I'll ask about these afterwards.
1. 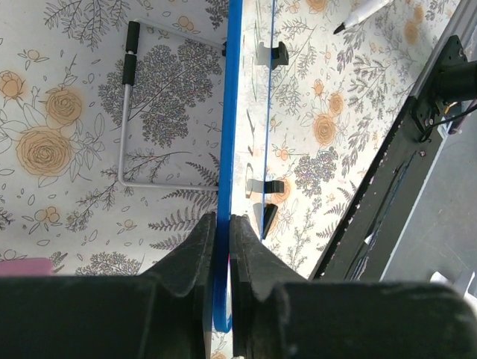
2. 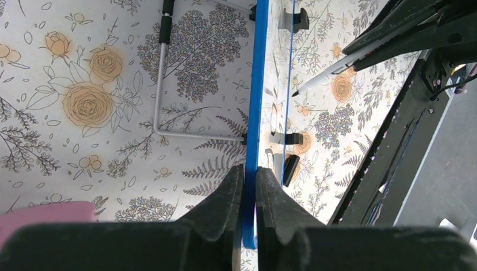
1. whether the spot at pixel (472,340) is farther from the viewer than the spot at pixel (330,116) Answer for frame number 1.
No
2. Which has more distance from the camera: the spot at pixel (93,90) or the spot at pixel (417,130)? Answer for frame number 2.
For the spot at pixel (417,130) versus the spot at pixel (93,90), the deeper object is the spot at pixel (417,130).
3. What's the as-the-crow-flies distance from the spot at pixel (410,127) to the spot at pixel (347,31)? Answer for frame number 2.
The segment joining the spot at pixel (410,127) and the spot at pixel (347,31) has a length of 22.1 cm.
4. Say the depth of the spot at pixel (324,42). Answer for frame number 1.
Along the camera's viewing axis, the spot at pixel (324,42) is 42.3 cm out.
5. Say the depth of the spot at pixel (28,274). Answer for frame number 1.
The spot at pixel (28,274) sits 25.3 cm from the camera.
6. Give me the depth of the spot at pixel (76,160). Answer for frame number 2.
Measured from the camera, the spot at pixel (76,160) is 26.7 cm away.
